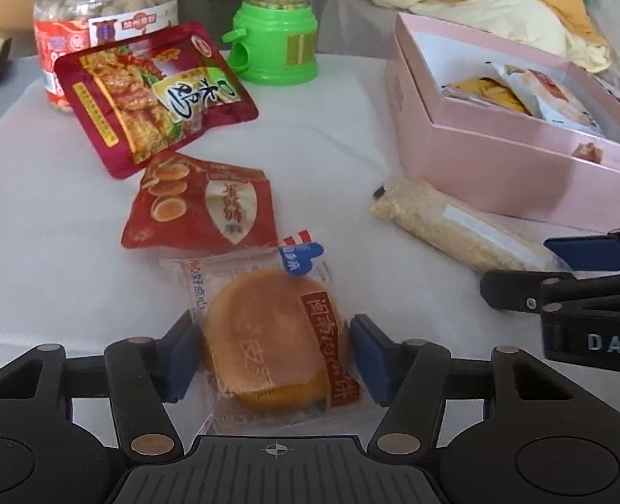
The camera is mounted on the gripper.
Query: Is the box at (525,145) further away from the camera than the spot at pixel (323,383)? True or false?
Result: True.
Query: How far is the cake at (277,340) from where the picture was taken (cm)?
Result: It's about 13.1 cm away.
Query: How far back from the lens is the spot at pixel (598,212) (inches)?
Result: It's 9.1 in away.
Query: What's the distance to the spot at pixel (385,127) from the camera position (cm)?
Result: The depth is 29.3 cm.
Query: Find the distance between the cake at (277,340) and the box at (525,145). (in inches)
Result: It comes to 6.8 in.
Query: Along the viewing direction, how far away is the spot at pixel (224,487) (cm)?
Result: I'd say 5.2 cm.
